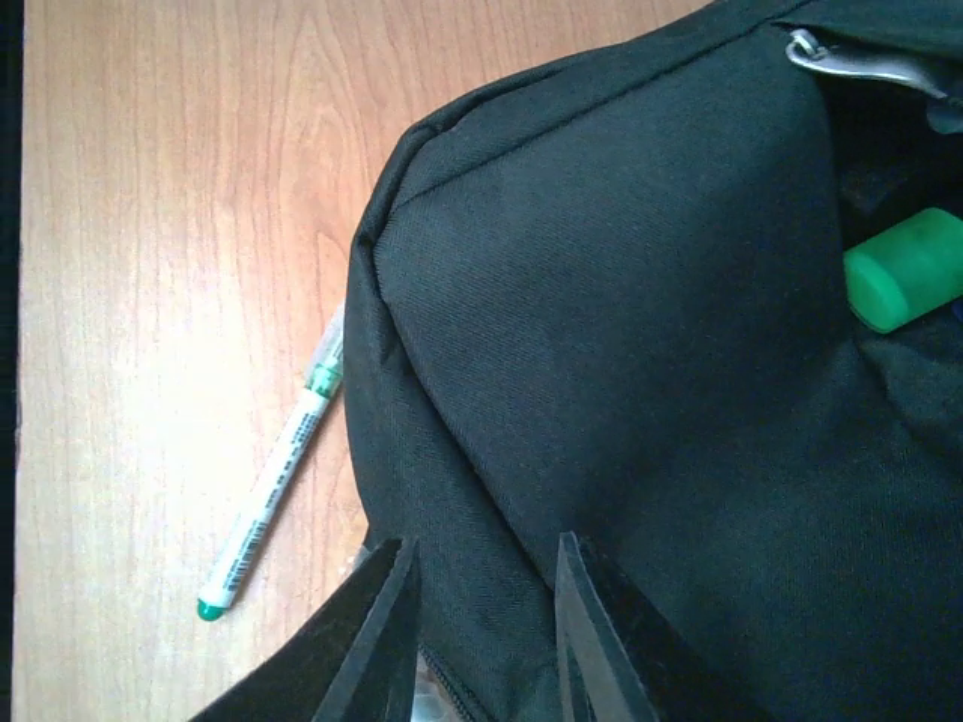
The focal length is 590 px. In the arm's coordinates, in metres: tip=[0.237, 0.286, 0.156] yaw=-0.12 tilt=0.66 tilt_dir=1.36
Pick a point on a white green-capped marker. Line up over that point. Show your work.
White green-capped marker: pixel (279, 480)
Going straight down, the gripper lands at: (475, 541)
Error right in the picture ≈ -0.072 m
Error up in the picture ≈ 0.014 m
Picture right, in the arm's axes = (cos(yaw), sin(yaw)) = (cos(-0.12), sin(-0.12)) = (0.993, -0.120)
Picture up, in the arm's axes = (-sin(yaw), cos(yaw)) = (0.120, 0.993)
Move = error right × picture right + error up × picture up = -0.072 × (0.993, -0.120) + 0.014 × (0.120, 0.993) = (-0.070, 0.023) m
Goal = tip + move = (0.237, 0.286) + (-0.070, 0.023) = (0.167, 0.309) m
Distance to move = √((-0.070)² + 0.023²) = 0.074 m
Lined up before moving (within 0.02 m)? 0.074 ≥ 0.02, so no
